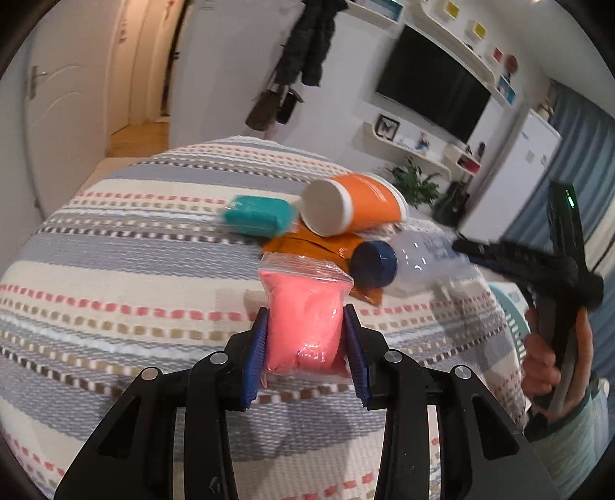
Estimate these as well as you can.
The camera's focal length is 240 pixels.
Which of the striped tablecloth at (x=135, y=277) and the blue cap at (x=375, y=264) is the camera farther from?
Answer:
The blue cap
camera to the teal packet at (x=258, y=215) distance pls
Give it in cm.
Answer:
18.3 cm
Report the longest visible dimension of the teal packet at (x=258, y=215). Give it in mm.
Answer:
61 mm
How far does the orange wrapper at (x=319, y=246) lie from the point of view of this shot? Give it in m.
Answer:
0.208 m
